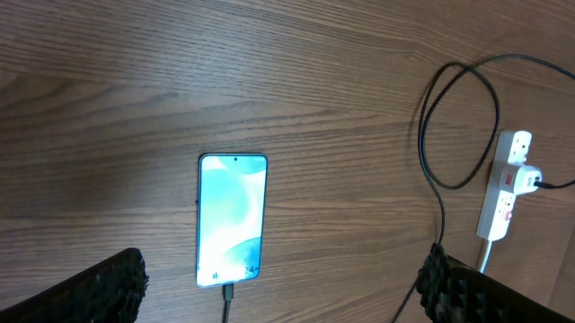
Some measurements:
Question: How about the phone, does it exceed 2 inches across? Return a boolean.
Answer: true

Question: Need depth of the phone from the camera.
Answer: 13.0 inches

